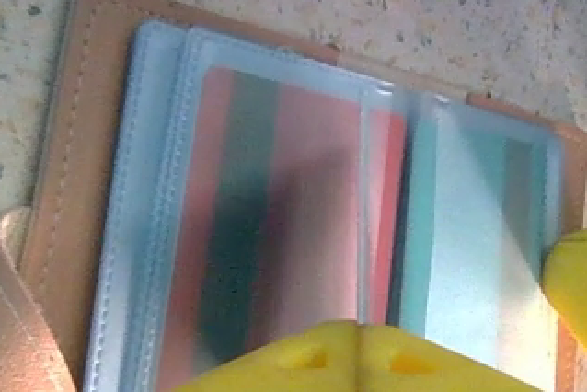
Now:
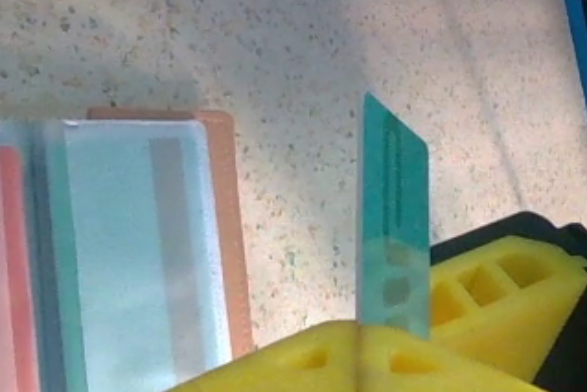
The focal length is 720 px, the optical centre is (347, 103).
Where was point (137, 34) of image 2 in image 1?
[524, 23]
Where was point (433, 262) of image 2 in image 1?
moved
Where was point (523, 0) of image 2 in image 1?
out of view
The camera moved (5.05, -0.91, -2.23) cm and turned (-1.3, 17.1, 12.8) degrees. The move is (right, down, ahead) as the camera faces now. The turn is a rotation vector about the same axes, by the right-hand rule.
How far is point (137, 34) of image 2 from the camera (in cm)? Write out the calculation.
Match in image 1: (524, 23)
Lens distortion: small
With the camera's turn undone = (524, 23) rotated by (1.3, -17.1, -12.8) degrees = (284, -4)
Disparity in x = 284 − 137 = 147 px
Pixels from centre = 284 − 347 = -63 px
Depth = (focal length × move right − pixels from centre × move ahead) / disparity = (720 × 5.05 − (-63) × (-2.23)) / 147 = (3636 − 140.49) / 147 = 3495.51 / 147 = 23.8 cm
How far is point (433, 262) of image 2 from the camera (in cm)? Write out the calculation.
Match in image 1: it moved, so can't triangulate
Depth ≈ 16.1 cm
